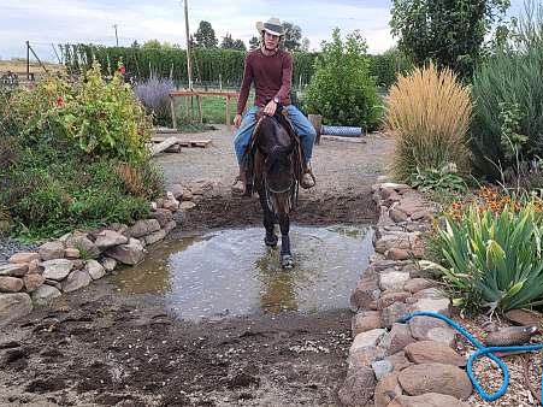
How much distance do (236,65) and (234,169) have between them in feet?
68.9

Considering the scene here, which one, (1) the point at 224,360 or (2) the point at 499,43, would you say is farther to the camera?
(2) the point at 499,43

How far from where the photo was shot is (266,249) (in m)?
6.58

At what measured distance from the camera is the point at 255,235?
7.13m

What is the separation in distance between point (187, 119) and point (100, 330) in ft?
38.8

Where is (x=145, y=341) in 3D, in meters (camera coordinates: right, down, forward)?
(-0.93, 1.02, 4.41)

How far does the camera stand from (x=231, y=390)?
3.61 meters

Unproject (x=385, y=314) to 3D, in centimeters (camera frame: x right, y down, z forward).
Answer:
(78, 76, 402)

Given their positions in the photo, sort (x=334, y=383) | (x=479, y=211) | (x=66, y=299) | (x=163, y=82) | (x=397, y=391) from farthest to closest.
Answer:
(x=163, y=82) → (x=66, y=299) → (x=479, y=211) → (x=334, y=383) → (x=397, y=391)

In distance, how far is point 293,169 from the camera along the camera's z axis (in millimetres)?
5910

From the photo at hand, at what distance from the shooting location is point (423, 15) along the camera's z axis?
9.93 metres

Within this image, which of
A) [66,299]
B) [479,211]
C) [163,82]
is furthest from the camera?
[163,82]

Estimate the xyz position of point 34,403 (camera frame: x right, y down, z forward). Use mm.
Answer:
(-1380, 1167, 3506)

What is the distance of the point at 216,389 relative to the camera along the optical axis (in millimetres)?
3623

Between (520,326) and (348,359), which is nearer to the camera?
(520,326)

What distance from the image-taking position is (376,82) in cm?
1516

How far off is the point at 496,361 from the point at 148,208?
16.1 feet

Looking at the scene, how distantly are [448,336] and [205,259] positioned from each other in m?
3.49

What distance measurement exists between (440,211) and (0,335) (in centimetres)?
374

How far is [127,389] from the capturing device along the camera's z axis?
144 inches

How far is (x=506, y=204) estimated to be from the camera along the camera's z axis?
4.20 meters

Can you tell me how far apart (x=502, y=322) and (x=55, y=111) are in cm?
648

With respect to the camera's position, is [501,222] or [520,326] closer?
[520,326]
